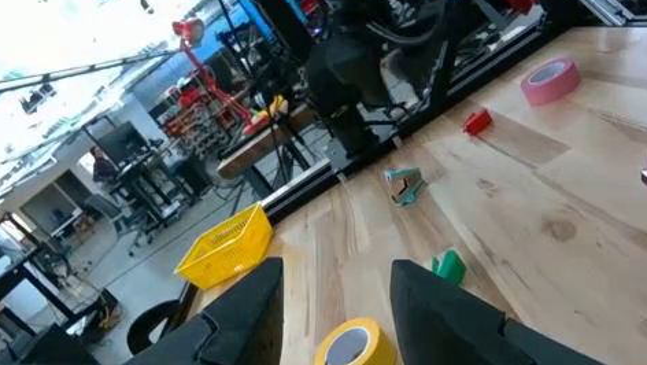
1. Pick the nearer of the surface at x=409, y=125 and the surface at x=180, y=110.
The surface at x=409, y=125
2. The surface at x=347, y=332 and the surface at x=239, y=258: which one is nearer to the camera?
The surface at x=347, y=332
3. What's the distance from my viewpoint to the surface at x=6, y=338? (Unit: centimetres)
About 325 centimetres
4. Find the depth of the surface at x=39, y=76. (Unit: centimetres)
About 402 centimetres
5. Camera-to-surface at x=145, y=115 range? (Unit: centimetres)
About 434 centimetres
